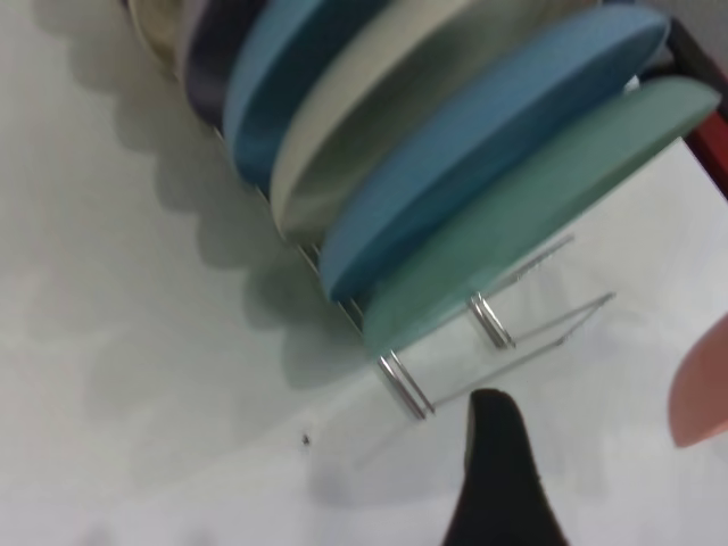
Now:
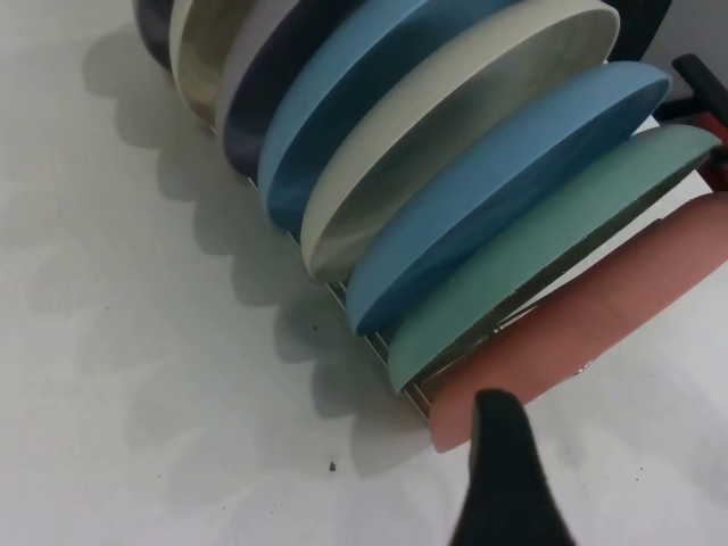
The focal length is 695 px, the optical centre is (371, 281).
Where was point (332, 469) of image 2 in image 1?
[305, 442]
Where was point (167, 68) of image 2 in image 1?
[126, 6]
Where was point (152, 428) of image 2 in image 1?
[109, 399]
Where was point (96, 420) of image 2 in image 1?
[47, 391]
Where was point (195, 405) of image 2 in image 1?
[156, 375]
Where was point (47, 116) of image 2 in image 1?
out of view
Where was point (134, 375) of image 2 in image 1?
[89, 343]
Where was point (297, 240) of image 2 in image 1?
[266, 196]
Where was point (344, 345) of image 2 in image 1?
[317, 311]
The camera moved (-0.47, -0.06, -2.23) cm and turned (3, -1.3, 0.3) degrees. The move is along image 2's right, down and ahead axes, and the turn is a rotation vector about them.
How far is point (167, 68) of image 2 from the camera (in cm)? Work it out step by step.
Same point in image 1: (126, 6)
Lens distortion: small
With the camera's turn undone = (126, 6) rotated by (-3, 1.3, -0.3) degrees = (147, 50)
Disparity in x = 147 - 167 = -20 px
Pixels from centre = 147 - 371 = -224 px
Depth = (focal length * move right - pixels from centre * move ahead) / disparity = (695 * (-0.47) - (-224) * (-2.23)) / (-20) = (-326.65 - 499.52) / (-20) = -826.17 / (-20) = 41.3 cm
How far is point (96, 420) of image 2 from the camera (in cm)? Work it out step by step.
Same point in image 1: (47, 391)
Lens distortion: small
With the camera's turn undone = (47, 391) rotated by (-3, 1.3, -0.3) degrees = (64, 429)
Disparity in x = 64 - 96 = -32 px
Pixels from centre = 64 - 371 = -307 px
Depth = (focal length * move right - pixels from centre * move ahead) / disparity = (695 * (-0.47) - (-307) * (-2.23)) / (-32) = (-326.65 - 684.61) / (-32) = -1011.26 / (-32) = 31.6 cm
